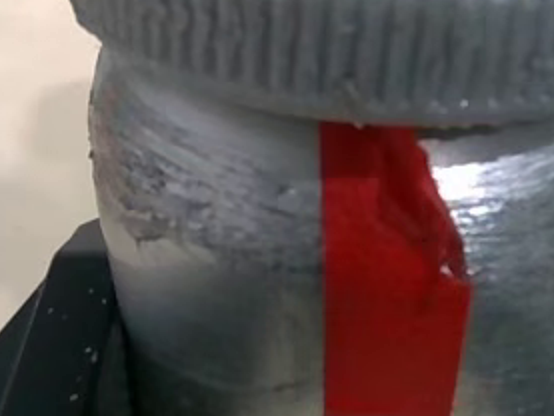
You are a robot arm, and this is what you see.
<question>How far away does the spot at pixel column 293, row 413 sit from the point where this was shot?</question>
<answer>Close to 6.2 cm.</answer>
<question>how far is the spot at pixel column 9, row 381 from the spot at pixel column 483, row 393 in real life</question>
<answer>I'd say 3.8 cm.</answer>
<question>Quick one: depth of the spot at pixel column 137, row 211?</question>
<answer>I'd estimate 6.1 cm.</answer>
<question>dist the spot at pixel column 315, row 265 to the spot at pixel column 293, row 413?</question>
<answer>About 1.4 cm.</answer>
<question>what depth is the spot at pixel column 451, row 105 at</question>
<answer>Depth: 5.1 cm.</answer>
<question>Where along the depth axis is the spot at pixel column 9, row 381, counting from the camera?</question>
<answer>Close to 6.5 cm.</answer>
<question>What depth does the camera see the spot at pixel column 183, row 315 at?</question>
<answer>It's about 6.2 cm away.</answer>
